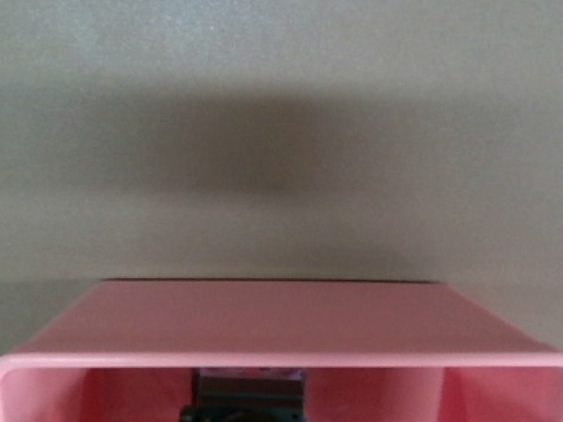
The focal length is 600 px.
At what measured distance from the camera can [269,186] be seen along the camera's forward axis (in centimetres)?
19.7

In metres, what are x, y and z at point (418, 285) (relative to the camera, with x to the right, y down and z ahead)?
(0.047, 0.026, 0.206)

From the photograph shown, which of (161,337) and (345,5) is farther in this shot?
(345,5)

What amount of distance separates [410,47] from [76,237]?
0.12 metres

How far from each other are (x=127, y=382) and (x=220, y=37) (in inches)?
4.71

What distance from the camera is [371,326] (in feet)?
0.52

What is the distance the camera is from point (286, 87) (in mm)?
190

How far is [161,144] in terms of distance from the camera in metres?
0.19

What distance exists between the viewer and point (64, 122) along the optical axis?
0.19m

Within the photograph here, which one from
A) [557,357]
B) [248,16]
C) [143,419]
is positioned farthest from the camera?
[143,419]

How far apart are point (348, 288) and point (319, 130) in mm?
52

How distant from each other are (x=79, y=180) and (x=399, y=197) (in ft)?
0.34

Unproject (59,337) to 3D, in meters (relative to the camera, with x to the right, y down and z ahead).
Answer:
(-0.054, 0.031, 0.143)

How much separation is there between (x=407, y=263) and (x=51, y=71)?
5.10 inches

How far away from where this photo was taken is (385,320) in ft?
0.54

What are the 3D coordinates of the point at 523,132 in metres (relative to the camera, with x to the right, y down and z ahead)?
(0.080, -0.026, 0.200)

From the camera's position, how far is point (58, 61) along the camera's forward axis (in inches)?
7.22

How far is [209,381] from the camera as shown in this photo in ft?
0.53

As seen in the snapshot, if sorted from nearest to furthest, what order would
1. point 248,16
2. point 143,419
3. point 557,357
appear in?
point 557,357, point 248,16, point 143,419

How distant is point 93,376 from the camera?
0.20 meters

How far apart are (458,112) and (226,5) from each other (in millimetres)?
80

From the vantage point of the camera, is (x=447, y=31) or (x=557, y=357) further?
(x=447, y=31)

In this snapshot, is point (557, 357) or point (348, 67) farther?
point (348, 67)
